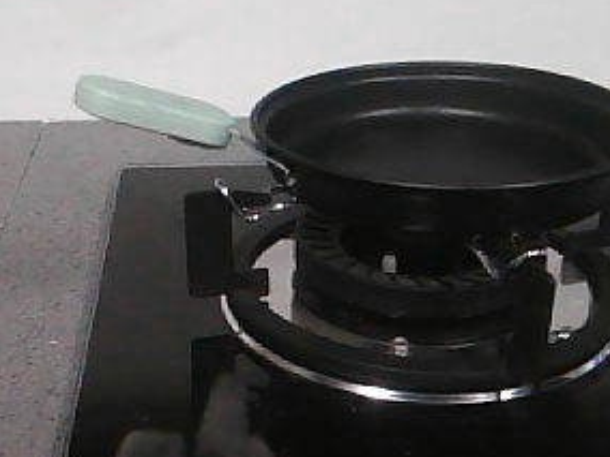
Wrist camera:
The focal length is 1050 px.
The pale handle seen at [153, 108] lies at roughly 399 mm from the camera.
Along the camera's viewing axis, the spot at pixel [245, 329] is 450 mm out.
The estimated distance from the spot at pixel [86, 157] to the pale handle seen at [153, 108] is 273 mm.
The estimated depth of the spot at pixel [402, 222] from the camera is 390 mm.
